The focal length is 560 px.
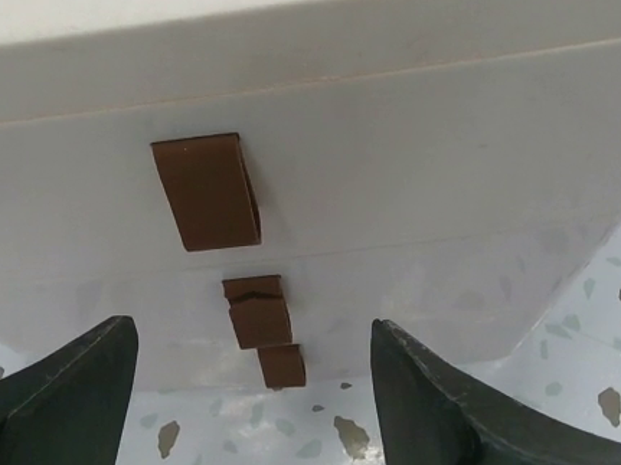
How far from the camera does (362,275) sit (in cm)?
20.1

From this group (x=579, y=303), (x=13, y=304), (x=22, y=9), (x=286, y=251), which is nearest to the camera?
(x=22, y=9)

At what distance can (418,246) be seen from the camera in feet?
0.610

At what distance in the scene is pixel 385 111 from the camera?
128mm

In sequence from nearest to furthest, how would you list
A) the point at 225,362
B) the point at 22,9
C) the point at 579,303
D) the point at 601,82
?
the point at 22,9 → the point at 601,82 → the point at 225,362 → the point at 579,303

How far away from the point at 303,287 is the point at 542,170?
90 millimetres

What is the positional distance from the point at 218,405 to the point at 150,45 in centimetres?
24.3

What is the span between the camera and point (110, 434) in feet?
0.403

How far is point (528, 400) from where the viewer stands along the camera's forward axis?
0.980ft

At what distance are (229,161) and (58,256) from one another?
0.077 metres

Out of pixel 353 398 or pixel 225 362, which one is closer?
pixel 225 362

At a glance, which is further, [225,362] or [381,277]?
[225,362]

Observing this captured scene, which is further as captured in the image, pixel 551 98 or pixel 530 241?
pixel 530 241

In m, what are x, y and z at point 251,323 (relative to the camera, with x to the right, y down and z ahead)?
(-0.022, 0.033, 0.202)

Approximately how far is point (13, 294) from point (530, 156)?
0.573 ft

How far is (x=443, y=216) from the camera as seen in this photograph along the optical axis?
17.1 centimetres

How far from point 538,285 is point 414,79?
137 millimetres

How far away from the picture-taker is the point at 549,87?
0.128 metres

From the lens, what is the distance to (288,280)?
19.7 cm

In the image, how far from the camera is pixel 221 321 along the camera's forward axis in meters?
0.226

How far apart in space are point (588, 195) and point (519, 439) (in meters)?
0.117

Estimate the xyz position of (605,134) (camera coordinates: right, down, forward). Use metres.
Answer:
(0.075, -0.025, 0.145)

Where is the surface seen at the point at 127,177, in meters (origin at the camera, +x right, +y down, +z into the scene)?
(-0.046, -0.014, 0.140)
